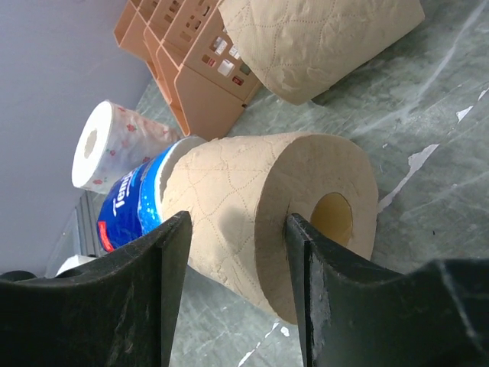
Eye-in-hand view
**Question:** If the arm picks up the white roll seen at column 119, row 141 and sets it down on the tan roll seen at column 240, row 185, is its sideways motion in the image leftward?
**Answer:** No

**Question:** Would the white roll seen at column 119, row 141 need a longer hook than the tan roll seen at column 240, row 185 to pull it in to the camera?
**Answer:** Yes

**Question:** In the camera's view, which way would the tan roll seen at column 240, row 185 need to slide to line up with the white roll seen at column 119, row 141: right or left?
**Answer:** Left

